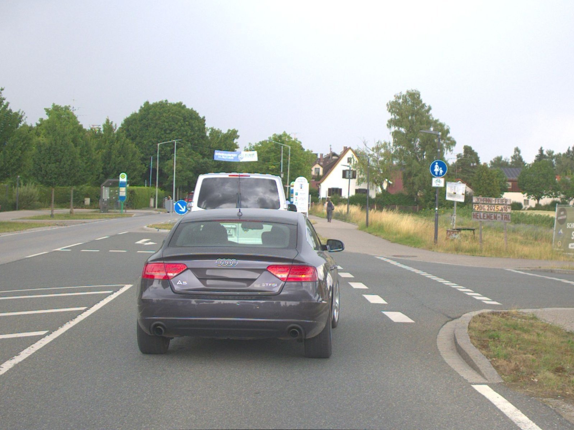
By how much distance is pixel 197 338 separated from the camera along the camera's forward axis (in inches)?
411

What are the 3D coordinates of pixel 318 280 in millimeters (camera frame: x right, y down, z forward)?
(273, 559, 10550)

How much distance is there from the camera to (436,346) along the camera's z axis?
1285 centimetres

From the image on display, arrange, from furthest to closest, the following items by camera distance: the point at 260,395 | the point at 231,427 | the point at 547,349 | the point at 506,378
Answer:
the point at 547,349, the point at 506,378, the point at 260,395, the point at 231,427

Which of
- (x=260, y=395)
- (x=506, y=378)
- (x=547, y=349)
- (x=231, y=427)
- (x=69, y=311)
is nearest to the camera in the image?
(x=231, y=427)

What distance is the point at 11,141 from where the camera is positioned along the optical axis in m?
58.7

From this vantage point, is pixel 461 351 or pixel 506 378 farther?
pixel 461 351

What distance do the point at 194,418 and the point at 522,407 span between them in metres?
2.42

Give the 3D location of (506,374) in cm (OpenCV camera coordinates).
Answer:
(187, 135, 1050)

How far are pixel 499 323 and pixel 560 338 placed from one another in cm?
118

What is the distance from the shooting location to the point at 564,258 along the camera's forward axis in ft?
124

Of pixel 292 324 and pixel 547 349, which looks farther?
pixel 547 349

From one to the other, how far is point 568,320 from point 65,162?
62758 mm

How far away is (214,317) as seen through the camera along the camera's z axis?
10.4 metres

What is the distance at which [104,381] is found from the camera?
10031 millimetres

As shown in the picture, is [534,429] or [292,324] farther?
[292,324]

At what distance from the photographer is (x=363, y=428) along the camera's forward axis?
8201 millimetres

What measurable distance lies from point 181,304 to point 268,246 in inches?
36.0

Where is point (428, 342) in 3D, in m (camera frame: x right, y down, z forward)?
(1.51, 1.35, 13.16)

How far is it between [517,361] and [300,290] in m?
2.11

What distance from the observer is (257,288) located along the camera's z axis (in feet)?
34.6

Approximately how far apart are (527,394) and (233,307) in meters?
2.52

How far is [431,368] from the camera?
1112cm
